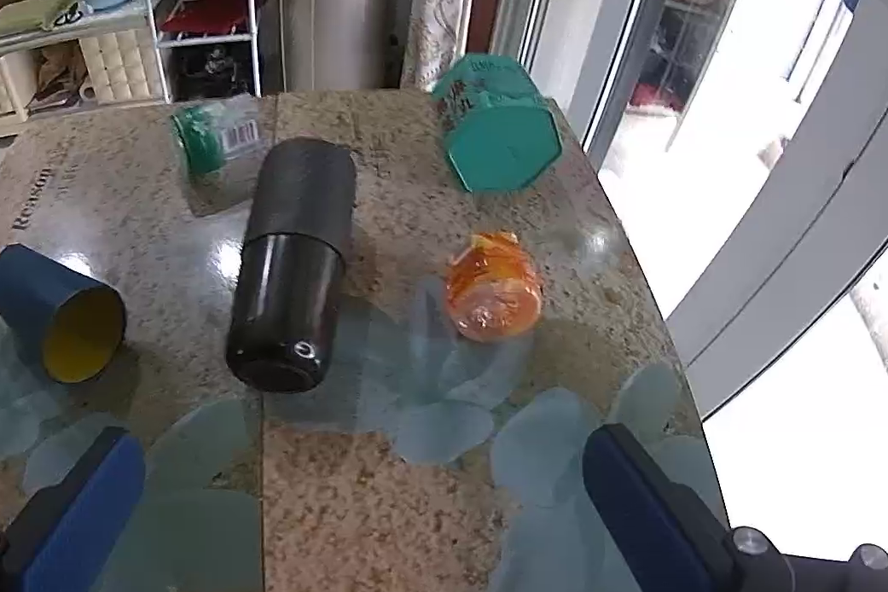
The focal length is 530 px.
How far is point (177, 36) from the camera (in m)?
1.406
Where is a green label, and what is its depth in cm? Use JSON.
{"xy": [208, 140], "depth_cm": 42.7}
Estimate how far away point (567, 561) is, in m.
0.278
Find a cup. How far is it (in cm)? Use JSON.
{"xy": [54, 311], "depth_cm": 28.5}
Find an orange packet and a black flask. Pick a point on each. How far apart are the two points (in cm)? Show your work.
Orange packet: pixel (491, 286), depth ≈ 33.3 cm
Black flask: pixel (291, 267), depth ≈ 32.3 cm
Gap across the image ≈ 12.8 cm
Depth gap = 33.3 - 32.3 = 1.0 cm
Distance = √(gap across the image² + depth gap²) = √(12.8² + 1.0²) = 12.8 cm
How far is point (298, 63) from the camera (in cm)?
155.3
